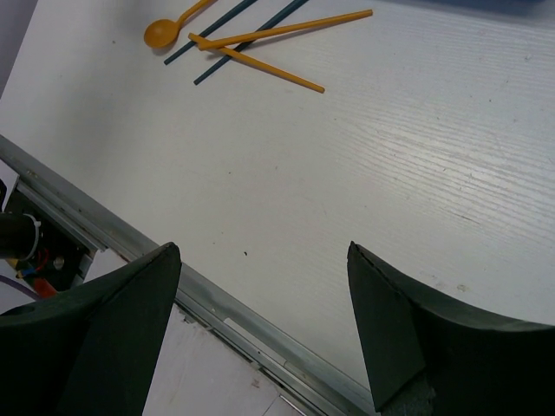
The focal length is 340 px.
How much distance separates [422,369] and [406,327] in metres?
0.011

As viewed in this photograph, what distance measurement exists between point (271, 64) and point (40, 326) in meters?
0.343

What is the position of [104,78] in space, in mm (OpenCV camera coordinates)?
(-246, -192, 478)

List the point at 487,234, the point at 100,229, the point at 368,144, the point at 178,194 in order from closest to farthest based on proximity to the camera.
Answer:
the point at 487,234 → the point at 368,144 → the point at 178,194 → the point at 100,229

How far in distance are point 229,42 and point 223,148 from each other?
4.50 inches

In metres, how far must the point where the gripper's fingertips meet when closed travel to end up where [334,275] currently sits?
0.161

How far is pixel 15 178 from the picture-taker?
545 millimetres

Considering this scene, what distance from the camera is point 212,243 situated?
0.360m

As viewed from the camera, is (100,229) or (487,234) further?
(100,229)

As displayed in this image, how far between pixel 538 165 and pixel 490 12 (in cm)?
13.0

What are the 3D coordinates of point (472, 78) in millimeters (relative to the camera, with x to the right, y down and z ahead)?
(154, -107, 266)

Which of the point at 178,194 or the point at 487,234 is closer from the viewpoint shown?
the point at 487,234

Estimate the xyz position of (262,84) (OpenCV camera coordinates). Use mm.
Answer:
(-16, -135, 355)

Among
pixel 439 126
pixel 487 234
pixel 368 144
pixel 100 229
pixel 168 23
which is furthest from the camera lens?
pixel 100 229

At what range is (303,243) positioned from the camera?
1.027ft

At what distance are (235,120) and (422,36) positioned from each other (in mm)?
193

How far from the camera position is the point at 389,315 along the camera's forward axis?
9.4 centimetres

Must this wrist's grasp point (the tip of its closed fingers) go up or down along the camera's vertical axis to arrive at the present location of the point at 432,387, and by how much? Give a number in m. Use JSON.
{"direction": "down", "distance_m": 0.020}

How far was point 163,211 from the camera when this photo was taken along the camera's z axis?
1.301 ft

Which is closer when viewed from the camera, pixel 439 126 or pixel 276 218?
pixel 439 126

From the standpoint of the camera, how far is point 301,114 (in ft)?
1.084

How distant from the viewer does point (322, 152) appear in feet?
1.035

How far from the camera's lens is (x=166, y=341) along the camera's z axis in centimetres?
36.4

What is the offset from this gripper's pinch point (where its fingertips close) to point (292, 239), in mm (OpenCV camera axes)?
(20, 8, 169)

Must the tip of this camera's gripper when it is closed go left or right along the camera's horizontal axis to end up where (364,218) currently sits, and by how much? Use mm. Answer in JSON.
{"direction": "right", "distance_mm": 80}

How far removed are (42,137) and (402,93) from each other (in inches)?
21.35

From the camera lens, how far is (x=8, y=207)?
0.528m
